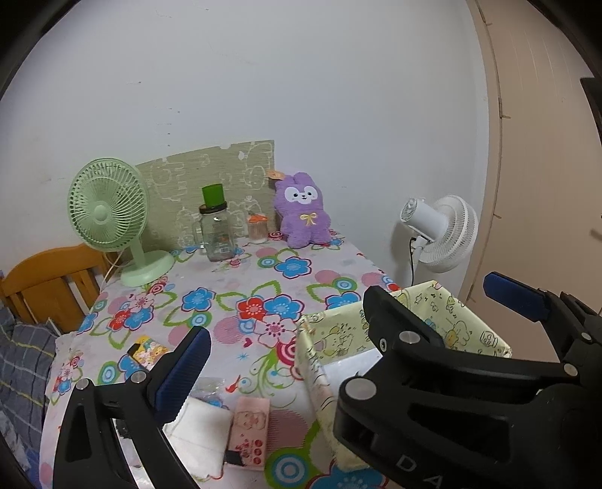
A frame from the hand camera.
Tell me if the fluffy purple plush rabbit would slide into a 6 cm opening without touching the sides. Return a boolean.
false
How far off is the pink printed flat pack near <250, 429> from the slippery flower-printed tablecloth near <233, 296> in centimetres? Reply in plain English.
26.8 cm or so.
Estimate the real-world distance between the small yellow cartoon pack near <149, 350> and the fluffy purple plush rabbit near <303, 214>. Report lengths in centimetres. Reply in plain English.
Best guess: 46.3 cm.
camera to the small yellow cartoon pack near <149, 350> distance pls
Report lengths in centimetres. Reply in plain English.
Around 27.3 cm.
